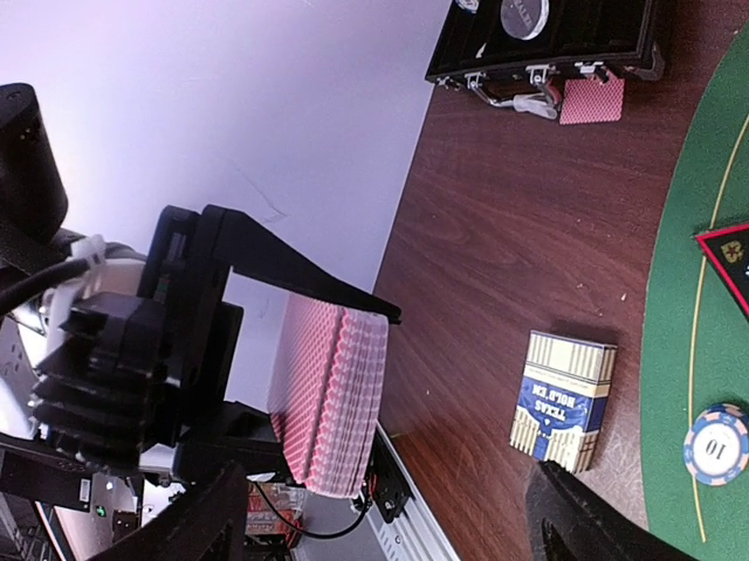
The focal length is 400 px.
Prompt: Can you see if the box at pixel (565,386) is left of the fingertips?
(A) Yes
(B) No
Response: B

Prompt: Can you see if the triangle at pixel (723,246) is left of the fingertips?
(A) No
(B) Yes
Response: A

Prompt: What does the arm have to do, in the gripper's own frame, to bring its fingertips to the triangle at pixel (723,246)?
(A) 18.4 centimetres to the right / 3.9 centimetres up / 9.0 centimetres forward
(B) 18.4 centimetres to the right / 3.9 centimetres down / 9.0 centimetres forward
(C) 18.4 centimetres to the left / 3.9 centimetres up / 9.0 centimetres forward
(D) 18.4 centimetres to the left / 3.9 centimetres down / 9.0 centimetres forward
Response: A

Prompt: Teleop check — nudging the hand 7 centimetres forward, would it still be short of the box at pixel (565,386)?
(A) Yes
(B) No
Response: A

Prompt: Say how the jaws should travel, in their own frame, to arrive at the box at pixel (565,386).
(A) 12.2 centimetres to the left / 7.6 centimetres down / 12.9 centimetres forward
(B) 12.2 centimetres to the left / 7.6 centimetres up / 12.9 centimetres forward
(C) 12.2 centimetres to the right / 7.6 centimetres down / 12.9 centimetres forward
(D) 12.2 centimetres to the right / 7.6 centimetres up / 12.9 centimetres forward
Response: C

